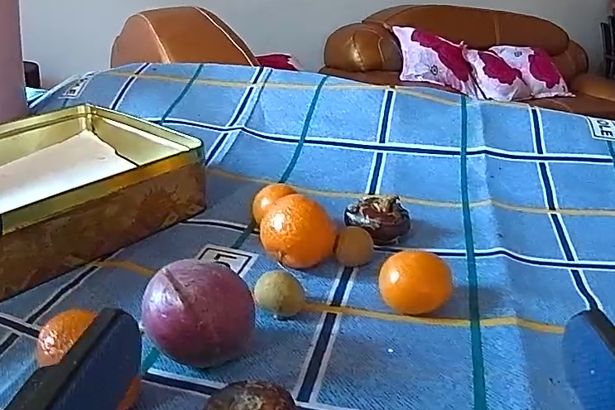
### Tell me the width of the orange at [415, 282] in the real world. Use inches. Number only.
1.6

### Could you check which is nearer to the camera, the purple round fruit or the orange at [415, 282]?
purple round fruit

